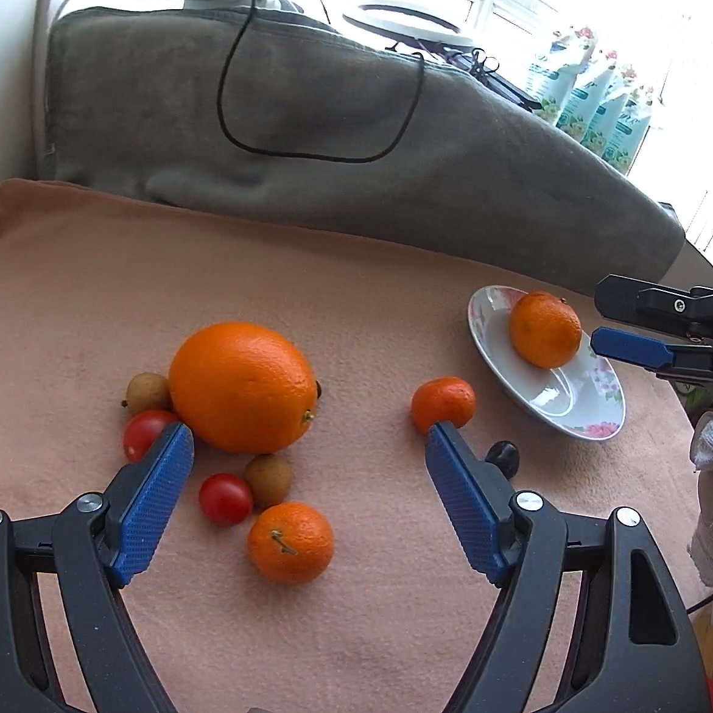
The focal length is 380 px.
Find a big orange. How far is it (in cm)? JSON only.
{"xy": [240, 385], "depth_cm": 15.9}
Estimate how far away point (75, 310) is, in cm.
22.5
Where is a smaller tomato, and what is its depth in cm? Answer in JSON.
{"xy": [223, 495], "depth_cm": 15.1}
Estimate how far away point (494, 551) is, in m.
0.061
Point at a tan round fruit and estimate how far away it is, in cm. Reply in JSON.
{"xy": [267, 475], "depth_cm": 16.5}
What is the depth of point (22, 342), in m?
0.193
